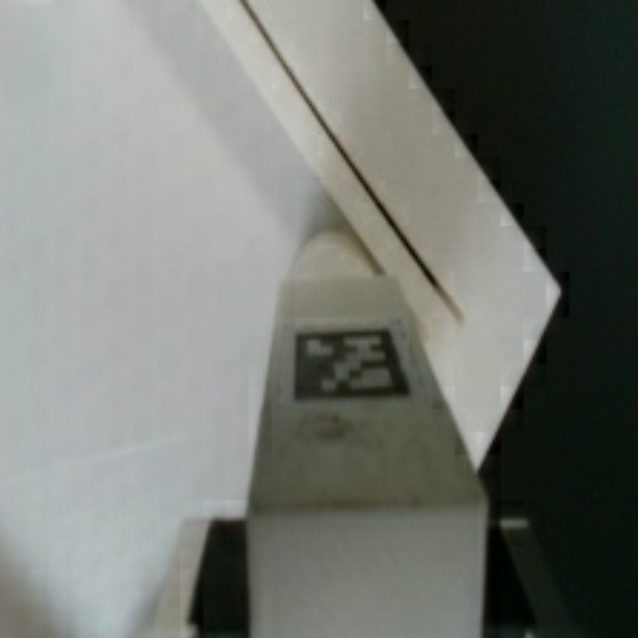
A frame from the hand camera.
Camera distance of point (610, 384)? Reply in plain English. Estimated at 16.1 centimeters.
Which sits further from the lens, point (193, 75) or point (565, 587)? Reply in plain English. That's point (565, 587).
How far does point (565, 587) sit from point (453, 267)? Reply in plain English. ~9.6 centimeters
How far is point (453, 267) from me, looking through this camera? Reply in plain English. Looks like 12.7 centimeters.
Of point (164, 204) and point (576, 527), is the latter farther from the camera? yes
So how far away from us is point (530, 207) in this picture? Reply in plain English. Roughly 15.2 centimeters from the viewpoint.
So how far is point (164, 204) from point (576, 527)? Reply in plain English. I'd say 16.0 centimeters.
